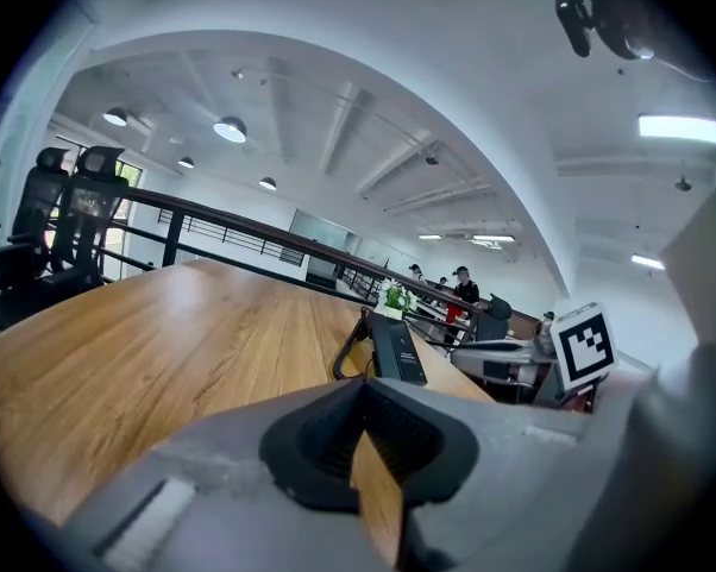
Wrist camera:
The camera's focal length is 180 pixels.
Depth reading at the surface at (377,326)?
The surface at (377,326) lies at roughly 0.45 m from the camera.

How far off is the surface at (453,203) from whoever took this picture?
The estimated depth of the surface at (453,203) from the camera is 4.28 m.

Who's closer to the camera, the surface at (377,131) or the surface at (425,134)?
Looking at the surface at (377,131) and the surface at (425,134), the camera sits closer to the surface at (425,134).

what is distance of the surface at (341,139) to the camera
The picture puts the surface at (341,139) at a depth of 3.69 m.

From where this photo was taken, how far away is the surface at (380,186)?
From where the picture was taken, the surface at (380,186) is about 5.09 m away.

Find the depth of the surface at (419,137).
The surface at (419,137) lies at roughly 2.64 m from the camera.

